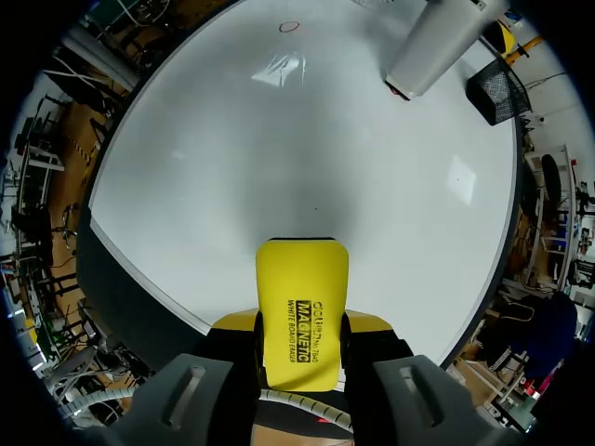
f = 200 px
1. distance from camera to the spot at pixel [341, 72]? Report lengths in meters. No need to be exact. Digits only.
0.17
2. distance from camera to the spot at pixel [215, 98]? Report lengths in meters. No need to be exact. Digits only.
0.16
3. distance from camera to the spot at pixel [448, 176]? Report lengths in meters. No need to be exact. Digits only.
0.17
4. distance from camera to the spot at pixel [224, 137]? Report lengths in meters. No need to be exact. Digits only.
0.17
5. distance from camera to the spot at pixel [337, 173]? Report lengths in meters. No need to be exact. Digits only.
0.17
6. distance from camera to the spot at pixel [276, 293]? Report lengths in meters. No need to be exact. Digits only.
0.10
